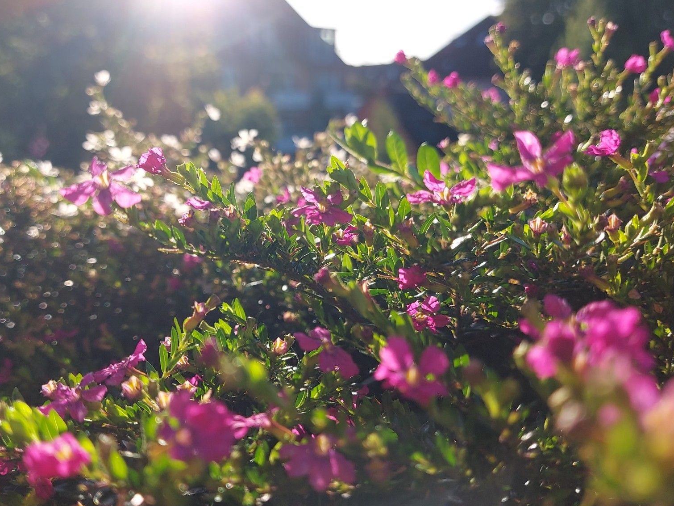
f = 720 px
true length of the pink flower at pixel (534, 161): 0.7 inches
